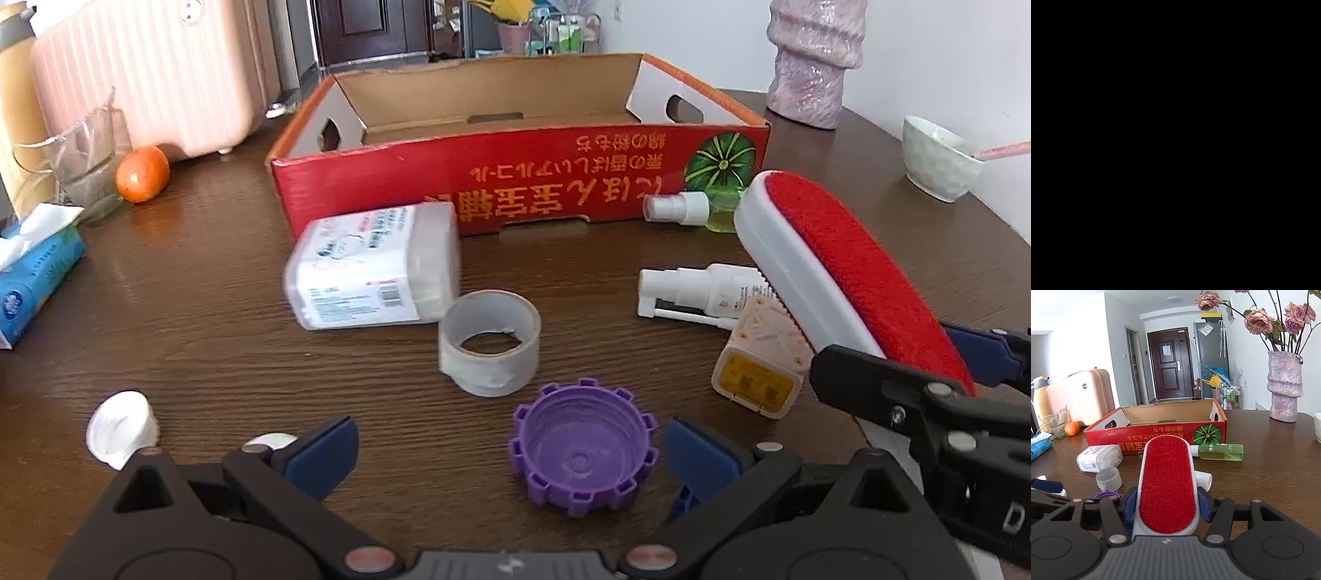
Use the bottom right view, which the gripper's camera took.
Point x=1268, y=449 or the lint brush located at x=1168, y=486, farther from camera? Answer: The farther one is point x=1268, y=449.
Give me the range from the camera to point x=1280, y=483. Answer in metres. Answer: Roughly 0.230 m from the viewpoint.
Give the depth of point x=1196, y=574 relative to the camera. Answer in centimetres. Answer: 3.6 cm, roughly.
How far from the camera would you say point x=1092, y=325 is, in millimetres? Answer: Point x=1092, y=325 sits about 2267 mm away.
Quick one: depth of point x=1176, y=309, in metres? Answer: Looks like 3.545 m.
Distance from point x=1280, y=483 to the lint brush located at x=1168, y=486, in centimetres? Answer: Approximately 21.3 cm.
